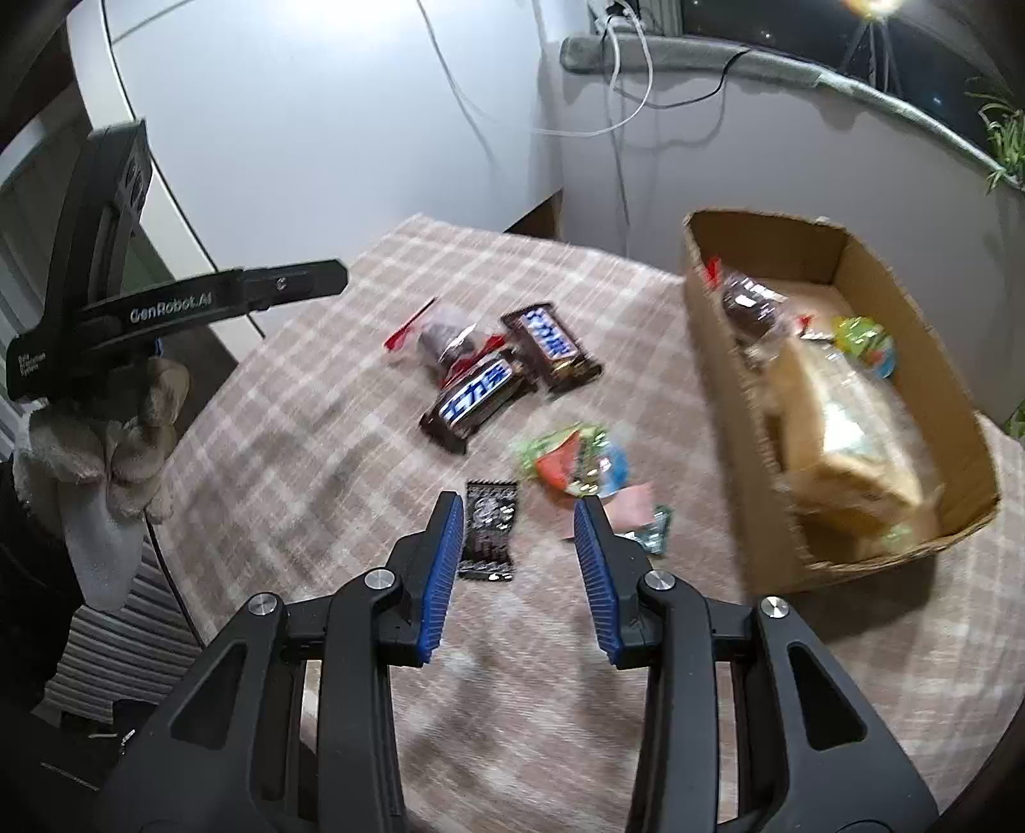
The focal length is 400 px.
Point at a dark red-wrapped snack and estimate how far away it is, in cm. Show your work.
Pixel: (535, 328)
Opposite edges: (529, 361), (570, 330)
Span in the image = sqrt((570 - 529)^2 + (361 - 330)^2) = 51 px
Actual span ≈ 3.3 cm
Depth = focal length * actual span / span in the image = 400 * 3.3 / 51 = 25.9 cm
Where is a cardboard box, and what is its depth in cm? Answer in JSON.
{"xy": [788, 556], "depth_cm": 11.3}
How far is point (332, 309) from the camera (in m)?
0.350
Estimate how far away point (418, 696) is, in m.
0.147
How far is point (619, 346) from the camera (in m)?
0.259
